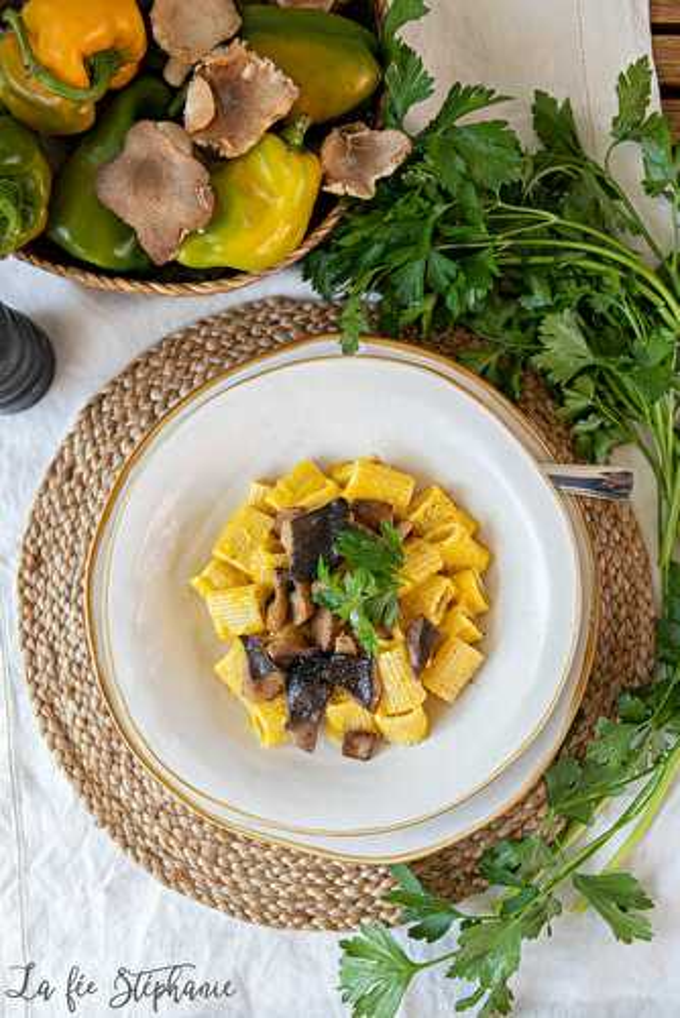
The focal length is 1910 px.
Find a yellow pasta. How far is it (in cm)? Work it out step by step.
Pixel: (420, 595)
Opposite edges: (212, 550), (481, 638)
Apparent span = sqrt((481 - 212)^2 + (638 - 550)^2) = 283 px
Actual span ≈ 16.5 cm
Distance = focal length * actual span / apparent span = 1910 * 16.5 / 283 = 111.4 cm
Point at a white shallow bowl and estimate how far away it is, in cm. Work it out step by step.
Pixel: (190, 520)
Opposite edges: (100, 674), (560, 499)
Apparent span = sqrt((560 - 100)^2 + (674 - 499)^2) = 492 px
Actual span ≈ 28.8 cm
Distance = focal length * actual span / apparent span = 1910 * 28.8 / 492 = 111.8 cm
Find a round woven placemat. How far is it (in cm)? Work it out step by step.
Pixel: (92, 727)
Opposite edges: (55, 465), (477, 856)
Apparent span = sqrt((477 - 55)^2 + (856 - 465)^2) = 575 px
Actual span ≈ 34.9 cm
Distance = focal length * actual span / apparent span = 1910 * 34.9 / 575 = 115.9 cm
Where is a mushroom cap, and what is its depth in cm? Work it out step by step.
Pixel: (157, 188)
Opposite edges: (143, 121), (172, 257)
Apparent span = sqrt((172 - 143)^2 + (257 - 121)^2) = 139 px
Actual span ≈ 7.6 cm
Distance = focal length * actual span / apparent span = 1910 * 7.6 / 139 = 104.4 cm
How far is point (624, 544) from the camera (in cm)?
114.7
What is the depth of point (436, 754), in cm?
112.0
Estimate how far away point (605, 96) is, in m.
1.178
